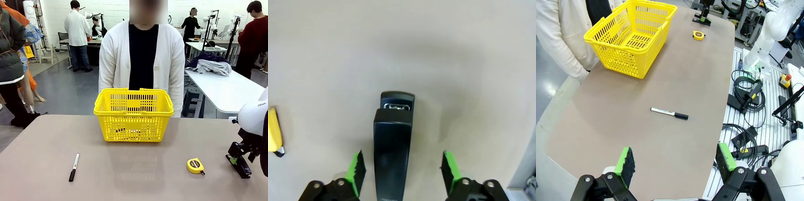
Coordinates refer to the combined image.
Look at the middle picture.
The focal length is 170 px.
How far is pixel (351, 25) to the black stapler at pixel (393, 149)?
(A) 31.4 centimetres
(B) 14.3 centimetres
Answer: B
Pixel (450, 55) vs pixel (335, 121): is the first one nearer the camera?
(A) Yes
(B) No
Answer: A
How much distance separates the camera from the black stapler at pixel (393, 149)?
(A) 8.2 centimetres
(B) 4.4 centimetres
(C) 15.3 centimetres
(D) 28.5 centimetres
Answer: C
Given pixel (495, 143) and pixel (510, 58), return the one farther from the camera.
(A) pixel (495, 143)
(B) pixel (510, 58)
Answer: A
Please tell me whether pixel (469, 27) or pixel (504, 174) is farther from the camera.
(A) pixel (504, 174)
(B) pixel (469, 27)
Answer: A
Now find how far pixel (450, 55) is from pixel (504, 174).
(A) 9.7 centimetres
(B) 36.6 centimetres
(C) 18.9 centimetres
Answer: C
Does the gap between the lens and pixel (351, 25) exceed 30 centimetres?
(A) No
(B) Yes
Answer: A
